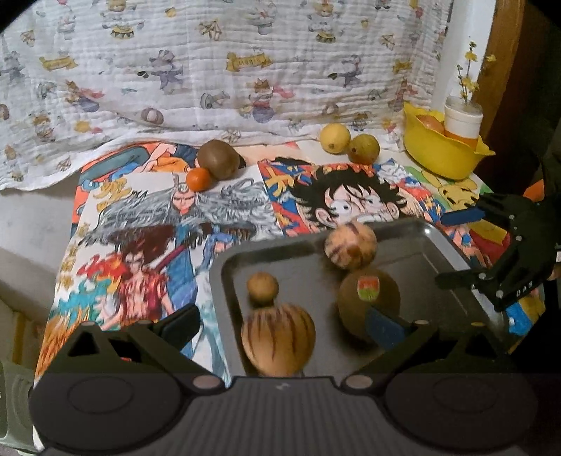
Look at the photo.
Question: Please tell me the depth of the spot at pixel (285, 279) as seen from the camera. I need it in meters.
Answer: 0.251

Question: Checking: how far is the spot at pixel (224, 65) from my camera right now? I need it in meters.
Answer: 0.314

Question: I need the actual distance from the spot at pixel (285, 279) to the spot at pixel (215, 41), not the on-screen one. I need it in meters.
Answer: 0.342

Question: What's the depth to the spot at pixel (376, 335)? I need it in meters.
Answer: 0.117

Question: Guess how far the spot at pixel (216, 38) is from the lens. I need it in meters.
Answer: 0.278

